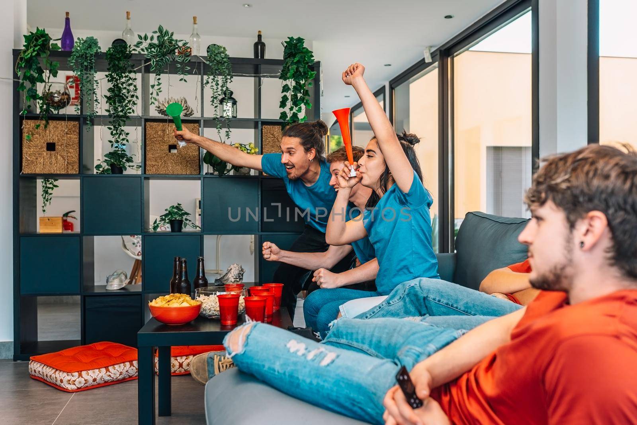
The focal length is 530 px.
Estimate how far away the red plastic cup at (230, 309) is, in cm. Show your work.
Edges: (228, 293), (228, 326)
Real span ≈ 12.2 cm
Span in pixels = 326 − 293 = 33 px
Depth = focal length × real span ÷ span in pixels = 530 × 12.2 ÷ 33 = 195.9 cm
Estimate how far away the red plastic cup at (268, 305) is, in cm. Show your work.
Edges: (255, 286), (270, 321)
Real span ≈ 15.4 cm
Span in pixels = √((270 − 255)² + (321 − 286)²) = 38 px
Depth = focal length × real span ÷ span in pixels = 530 × 15.4 ÷ 38 = 214.8 cm
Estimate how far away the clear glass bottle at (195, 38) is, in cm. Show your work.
Edges: (195, 15), (194, 55)
Real span ≈ 30.7 cm
Span in pixels = √((195 − 194)² + (55 − 15)²) = 40 px
Depth = focal length × real span ÷ span in pixels = 530 × 30.7 ÷ 40 = 406.8 cm
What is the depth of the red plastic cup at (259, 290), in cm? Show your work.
Edges: (248, 291), (270, 288)
Real span ≈ 9.2 cm
Span in pixels = √((270 − 248)² + (291 − 288)²) = 22 px
Depth = focal length × real span ÷ span in pixels = 530 × 9.2 ÷ 22 = 221.6 cm
